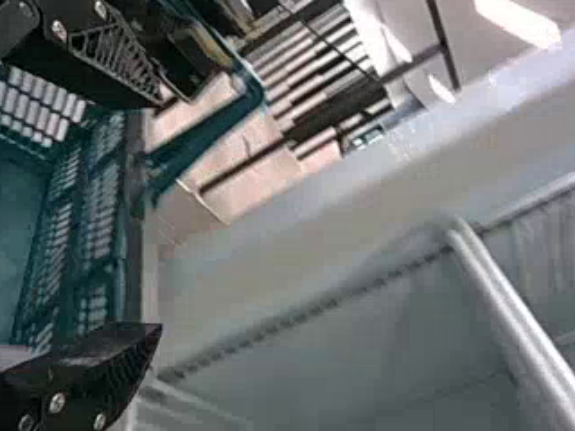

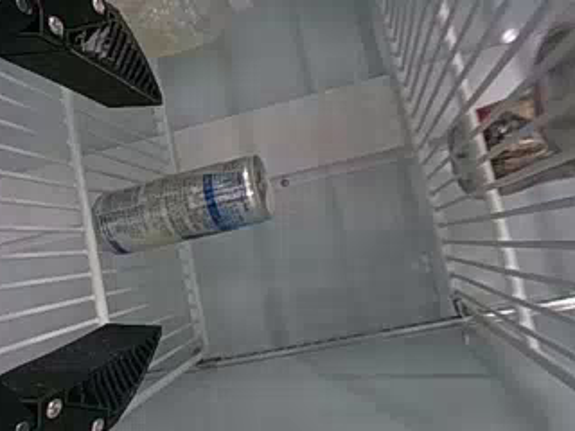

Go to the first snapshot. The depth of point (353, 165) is 10 in.
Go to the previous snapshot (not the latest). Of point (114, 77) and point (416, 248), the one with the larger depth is point (416, 248).
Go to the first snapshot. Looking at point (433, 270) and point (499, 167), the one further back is point (433, 270).
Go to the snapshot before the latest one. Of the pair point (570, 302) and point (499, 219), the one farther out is point (570, 302).
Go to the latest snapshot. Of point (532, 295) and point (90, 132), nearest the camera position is point (532, 295).
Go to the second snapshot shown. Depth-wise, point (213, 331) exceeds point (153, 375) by 3 in.
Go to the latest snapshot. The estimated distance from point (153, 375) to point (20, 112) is 14 in.
